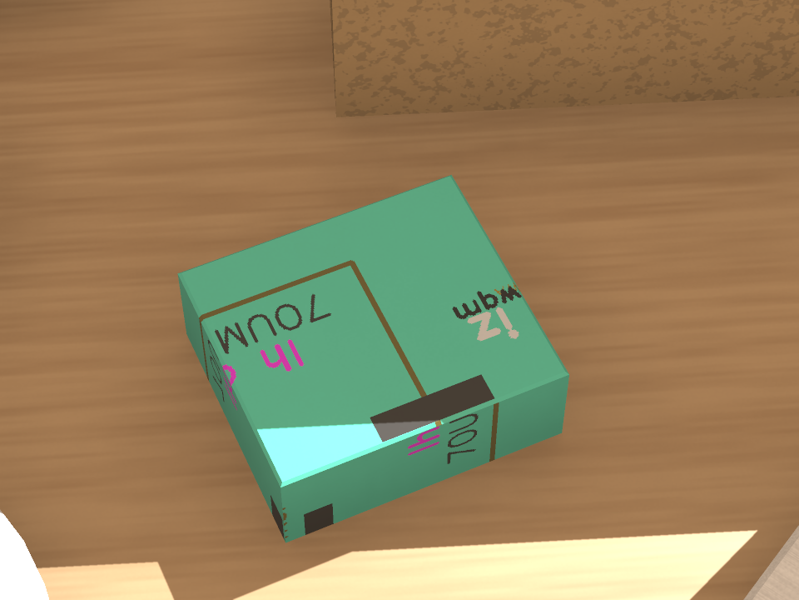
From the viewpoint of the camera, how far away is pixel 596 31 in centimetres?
57.7

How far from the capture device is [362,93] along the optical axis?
59.3 centimetres

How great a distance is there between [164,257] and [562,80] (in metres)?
0.123

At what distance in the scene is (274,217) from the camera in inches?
22.87

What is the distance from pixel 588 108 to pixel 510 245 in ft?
0.178

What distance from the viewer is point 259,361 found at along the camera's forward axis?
519 millimetres

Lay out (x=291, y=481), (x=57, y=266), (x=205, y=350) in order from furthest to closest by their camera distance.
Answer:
(x=57, y=266) > (x=205, y=350) > (x=291, y=481)

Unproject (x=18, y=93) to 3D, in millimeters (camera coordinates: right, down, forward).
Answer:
(-110, -60, 606)

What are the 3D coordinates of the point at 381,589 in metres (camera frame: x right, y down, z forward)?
(-0.004, 0.071, 0.516)

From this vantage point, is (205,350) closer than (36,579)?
No

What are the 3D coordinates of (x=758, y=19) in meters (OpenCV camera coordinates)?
(0.099, -0.077, 0.577)

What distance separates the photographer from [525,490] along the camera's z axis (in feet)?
1.746

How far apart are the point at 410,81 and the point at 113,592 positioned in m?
0.169

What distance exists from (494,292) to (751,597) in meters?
0.099

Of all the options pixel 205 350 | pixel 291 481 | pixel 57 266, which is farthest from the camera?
pixel 57 266

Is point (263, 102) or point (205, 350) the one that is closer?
point (205, 350)

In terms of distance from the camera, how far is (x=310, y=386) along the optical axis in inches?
20.26

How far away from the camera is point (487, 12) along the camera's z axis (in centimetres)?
56.8

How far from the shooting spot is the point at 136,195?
0.585 m

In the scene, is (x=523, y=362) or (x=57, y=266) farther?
(x=57, y=266)

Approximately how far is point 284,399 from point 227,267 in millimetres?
43

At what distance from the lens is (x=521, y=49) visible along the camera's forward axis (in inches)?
22.90

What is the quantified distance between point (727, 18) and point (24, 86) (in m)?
0.202
